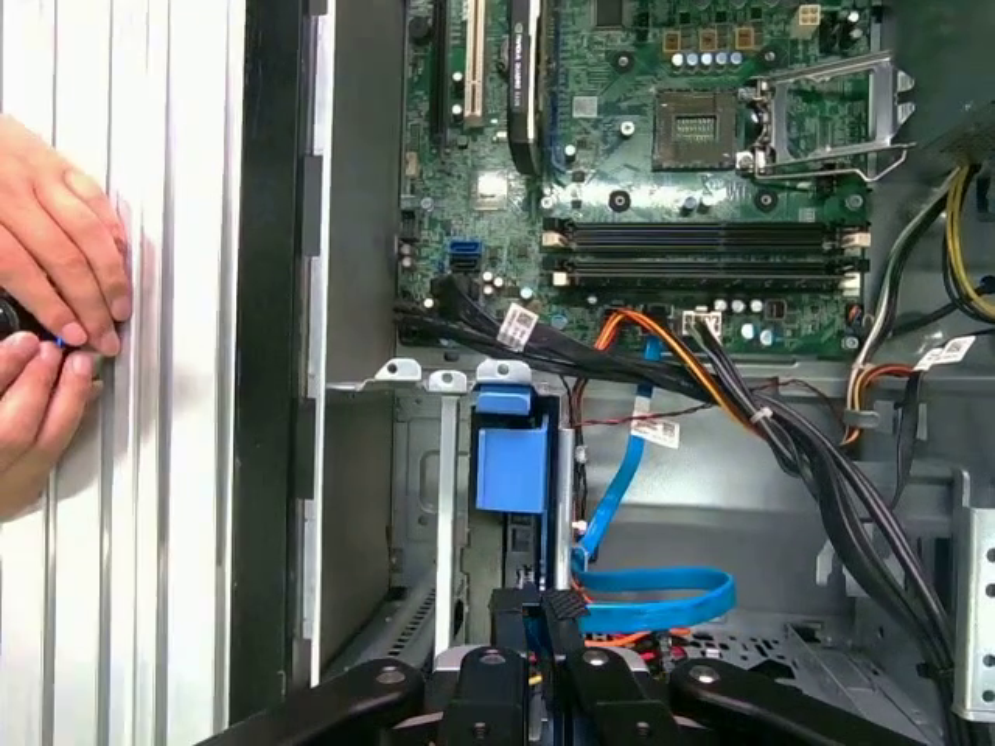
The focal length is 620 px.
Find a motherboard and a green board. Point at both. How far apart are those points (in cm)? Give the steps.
Motherboard: pixel (588, 171), depth ≈ 33.3 cm
Green board: pixel (464, 190), depth ≈ 34.2 cm
Difference across the image ≈ 6.8 cm
Depth difference = 34.2 - 33.3 = 0.9 cm
Distance = √(difference across the image² + depth difference²) = √(6.8² + 0.9²) = 6.9 cm
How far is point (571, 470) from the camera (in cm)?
20.6
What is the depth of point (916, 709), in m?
0.256
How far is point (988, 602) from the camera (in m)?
0.173
